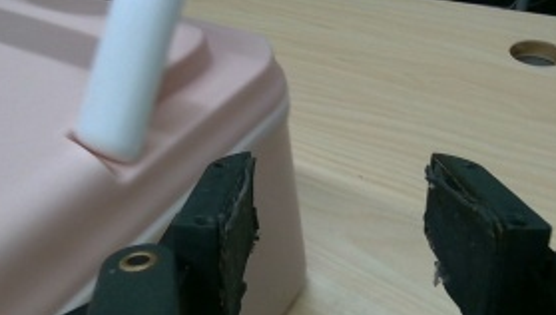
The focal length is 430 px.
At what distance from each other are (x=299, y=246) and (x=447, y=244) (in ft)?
0.453

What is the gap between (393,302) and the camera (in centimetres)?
23.3

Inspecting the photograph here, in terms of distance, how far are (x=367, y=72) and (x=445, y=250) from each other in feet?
1.105

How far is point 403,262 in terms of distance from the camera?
25.0 cm

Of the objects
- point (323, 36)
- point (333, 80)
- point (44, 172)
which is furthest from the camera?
point (323, 36)

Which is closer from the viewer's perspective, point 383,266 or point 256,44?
point 256,44

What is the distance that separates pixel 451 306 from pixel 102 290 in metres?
0.211

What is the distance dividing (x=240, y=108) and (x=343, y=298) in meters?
0.144

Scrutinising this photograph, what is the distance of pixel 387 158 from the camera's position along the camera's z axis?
317mm

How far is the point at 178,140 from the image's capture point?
126 millimetres

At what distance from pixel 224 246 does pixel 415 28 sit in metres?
0.443

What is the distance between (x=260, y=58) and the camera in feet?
0.500

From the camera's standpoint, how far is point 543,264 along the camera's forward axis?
6.7cm

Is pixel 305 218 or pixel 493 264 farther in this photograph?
pixel 305 218

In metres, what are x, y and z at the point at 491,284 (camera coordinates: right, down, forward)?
(0.036, 0.021, 0.070)

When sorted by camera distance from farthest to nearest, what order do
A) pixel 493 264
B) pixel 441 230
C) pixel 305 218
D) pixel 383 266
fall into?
pixel 305 218, pixel 383 266, pixel 441 230, pixel 493 264

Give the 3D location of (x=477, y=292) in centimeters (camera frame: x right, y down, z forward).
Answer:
(3.5, 2.4, 7.4)

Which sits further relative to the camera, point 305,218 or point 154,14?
point 305,218

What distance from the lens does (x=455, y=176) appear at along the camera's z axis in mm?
86

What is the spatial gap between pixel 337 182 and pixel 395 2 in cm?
30.4

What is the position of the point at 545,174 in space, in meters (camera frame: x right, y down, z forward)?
(0.182, 0.012, 0.284)

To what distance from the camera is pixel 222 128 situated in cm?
13.8

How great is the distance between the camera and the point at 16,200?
105mm
